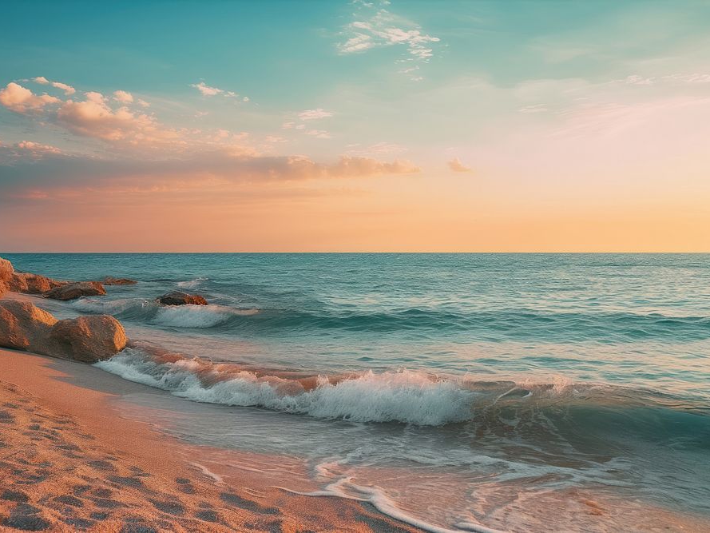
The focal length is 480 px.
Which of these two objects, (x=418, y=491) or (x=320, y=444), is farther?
(x=320, y=444)

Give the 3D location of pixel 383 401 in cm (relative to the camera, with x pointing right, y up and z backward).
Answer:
(55, -262, -932)

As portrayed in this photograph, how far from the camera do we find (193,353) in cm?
1440

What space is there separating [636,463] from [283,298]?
26.6 metres

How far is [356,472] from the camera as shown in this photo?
628 centimetres

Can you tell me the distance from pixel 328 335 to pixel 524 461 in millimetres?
12257

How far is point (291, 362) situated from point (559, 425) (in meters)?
7.37

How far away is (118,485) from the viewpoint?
4.50 meters

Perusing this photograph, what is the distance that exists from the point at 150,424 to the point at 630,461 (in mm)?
7527

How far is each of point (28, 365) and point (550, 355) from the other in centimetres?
1380

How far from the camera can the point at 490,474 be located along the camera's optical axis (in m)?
6.63

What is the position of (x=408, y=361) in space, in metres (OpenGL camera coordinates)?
(1.57, -2.81, -14.18)

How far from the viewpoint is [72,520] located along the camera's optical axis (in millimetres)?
3516

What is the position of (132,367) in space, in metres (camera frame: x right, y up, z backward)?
(-5.44, -2.47, -11.66)

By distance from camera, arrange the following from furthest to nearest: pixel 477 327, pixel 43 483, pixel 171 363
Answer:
pixel 477 327 → pixel 171 363 → pixel 43 483

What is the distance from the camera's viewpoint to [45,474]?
14.3 feet

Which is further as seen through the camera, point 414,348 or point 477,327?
point 477,327

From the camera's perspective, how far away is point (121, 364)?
463 inches

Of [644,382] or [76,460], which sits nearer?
[76,460]

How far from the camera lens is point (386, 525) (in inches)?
185

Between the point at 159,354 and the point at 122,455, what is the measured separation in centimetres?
743

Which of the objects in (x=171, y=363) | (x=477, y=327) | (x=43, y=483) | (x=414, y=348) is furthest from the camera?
(x=477, y=327)

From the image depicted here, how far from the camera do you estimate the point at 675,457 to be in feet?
25.5
